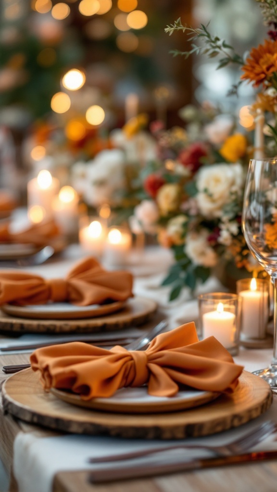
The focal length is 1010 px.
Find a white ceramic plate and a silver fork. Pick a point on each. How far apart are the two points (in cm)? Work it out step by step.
White ceramic plate: at (139, 401), depth ≈ 113.6 cm
Silver fork: at (218, 450), depth ≈ 109.3 cm
Offset in the image plane ≈ 9.6 cm
Depth offset = 113.6 - 109.3 = 4.3 cm
Straight-line distance = √(offset in the image plane² + depth offset²) = √(9.6² + 4.3²) = 10.5 cm
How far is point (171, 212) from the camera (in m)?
2.017
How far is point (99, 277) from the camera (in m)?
1.649
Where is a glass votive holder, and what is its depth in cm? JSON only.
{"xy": [253, 308], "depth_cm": 155.4}
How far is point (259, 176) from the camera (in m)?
1.282
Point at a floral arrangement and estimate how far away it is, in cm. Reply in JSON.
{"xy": [196, 195], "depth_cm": 185.6}
